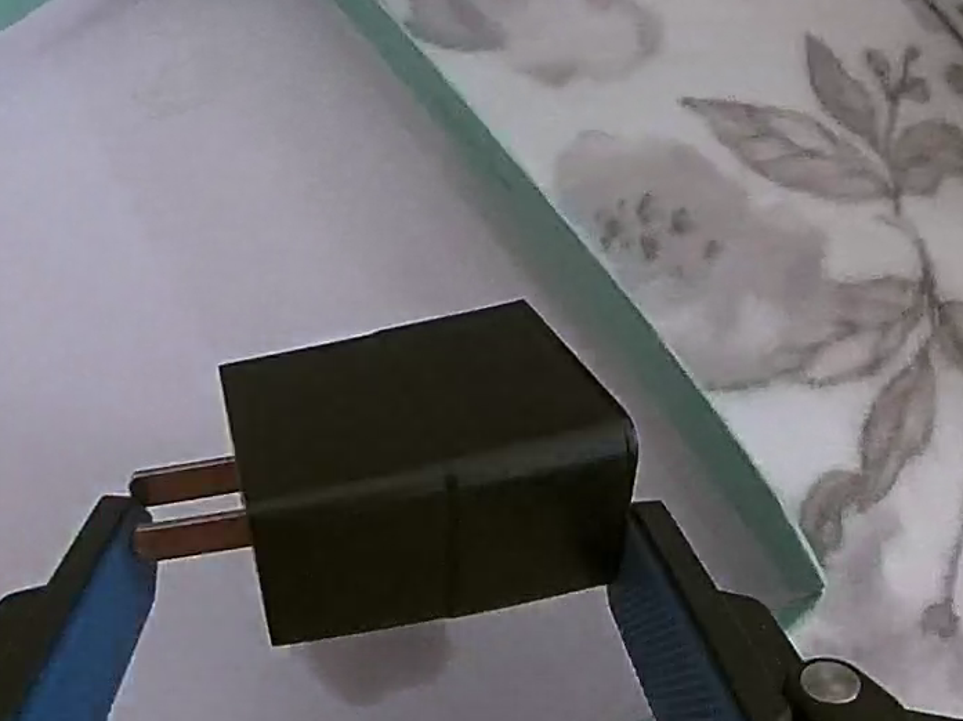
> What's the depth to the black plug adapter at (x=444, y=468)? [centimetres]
9.9 cm
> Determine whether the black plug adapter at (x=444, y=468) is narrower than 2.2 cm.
no
